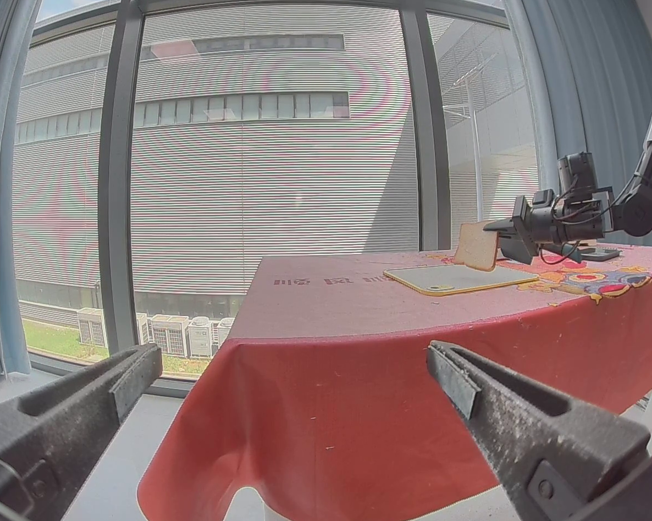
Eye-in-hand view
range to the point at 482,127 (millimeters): 1233
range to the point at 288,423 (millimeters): 260
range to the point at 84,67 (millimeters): 860
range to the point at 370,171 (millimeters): 1204
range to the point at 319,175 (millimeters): 1174
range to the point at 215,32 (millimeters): 973
